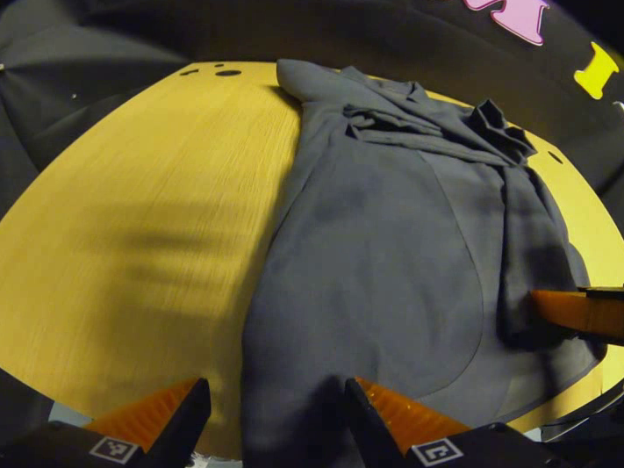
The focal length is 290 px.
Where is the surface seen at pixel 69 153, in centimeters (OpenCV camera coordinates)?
(-33.0, -14.4, 27.0)

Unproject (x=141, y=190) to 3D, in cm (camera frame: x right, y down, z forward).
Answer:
(-15.5, -5.0, 22.4)

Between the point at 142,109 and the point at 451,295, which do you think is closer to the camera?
the point at 451,295

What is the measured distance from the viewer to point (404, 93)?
0.491 m

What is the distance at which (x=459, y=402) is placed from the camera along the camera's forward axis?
0.429 ft

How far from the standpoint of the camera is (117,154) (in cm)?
26.3

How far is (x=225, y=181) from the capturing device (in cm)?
24.2

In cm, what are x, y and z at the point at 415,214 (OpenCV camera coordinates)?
(9.2, -2.1, 23.6)

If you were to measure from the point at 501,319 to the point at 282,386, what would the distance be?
17.4 cm

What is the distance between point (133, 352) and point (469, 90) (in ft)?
2.688

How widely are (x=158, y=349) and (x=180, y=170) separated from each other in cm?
19.1

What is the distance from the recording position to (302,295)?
16.3cm

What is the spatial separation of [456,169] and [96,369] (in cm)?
40.2

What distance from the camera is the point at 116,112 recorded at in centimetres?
35.7

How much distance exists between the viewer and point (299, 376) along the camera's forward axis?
0.129 m

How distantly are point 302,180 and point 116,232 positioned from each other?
0.538 feet

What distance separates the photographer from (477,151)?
1.083 feet

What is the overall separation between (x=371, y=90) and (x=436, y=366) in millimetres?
392

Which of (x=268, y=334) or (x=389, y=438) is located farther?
(x=268, y=334)

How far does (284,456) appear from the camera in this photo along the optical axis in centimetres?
9.7

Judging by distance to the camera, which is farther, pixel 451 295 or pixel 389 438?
pixel 451 295

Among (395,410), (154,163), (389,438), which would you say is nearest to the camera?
(389,438)

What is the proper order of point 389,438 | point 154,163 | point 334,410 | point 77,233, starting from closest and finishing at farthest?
point 389,438 → point 334,410 → point 77,233 → point 154,163
